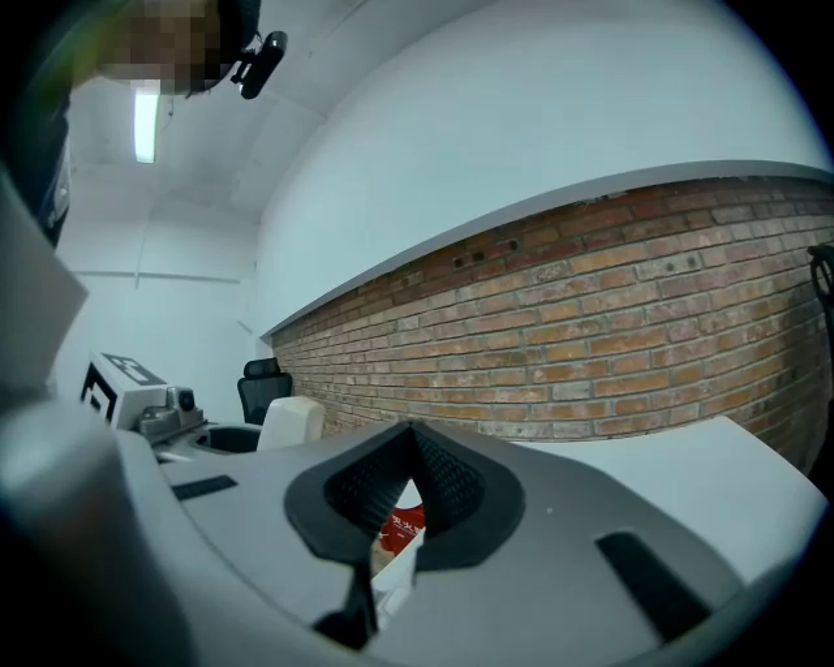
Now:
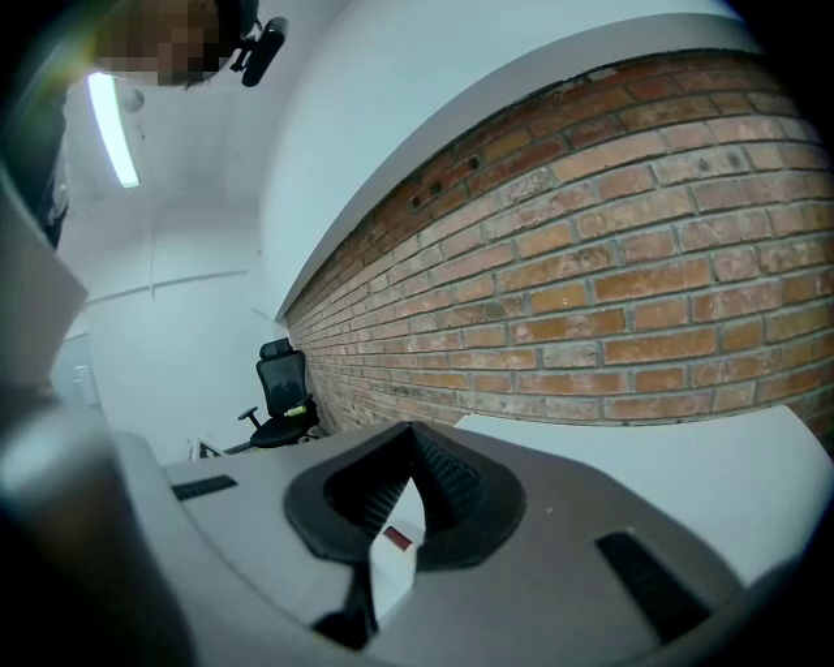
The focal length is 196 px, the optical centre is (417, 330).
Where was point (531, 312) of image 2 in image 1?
[546, 360]
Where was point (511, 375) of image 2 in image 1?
[528, 407]
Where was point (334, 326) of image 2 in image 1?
[342, 354]
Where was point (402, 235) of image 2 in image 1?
[440, 286]
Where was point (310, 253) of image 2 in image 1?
[340, 283]
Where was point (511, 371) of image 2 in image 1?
[528, 404]
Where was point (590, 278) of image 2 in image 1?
[588, 339]
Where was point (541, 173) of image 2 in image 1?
[562, 264]
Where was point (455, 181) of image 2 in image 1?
[496, 255]
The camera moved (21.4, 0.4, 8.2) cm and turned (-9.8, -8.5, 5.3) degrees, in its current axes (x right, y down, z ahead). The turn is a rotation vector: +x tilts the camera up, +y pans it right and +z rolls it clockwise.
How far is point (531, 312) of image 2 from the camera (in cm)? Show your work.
Match in image 1: (546, 360)
Lens distortion: too large to triangulate
Estimated depth ≈ 37.1 cm
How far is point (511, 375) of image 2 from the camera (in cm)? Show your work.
Match in image 1: (528, 407)
Lens distortion: too large to triangulate
Estimated depth ≈ 42.7 cm
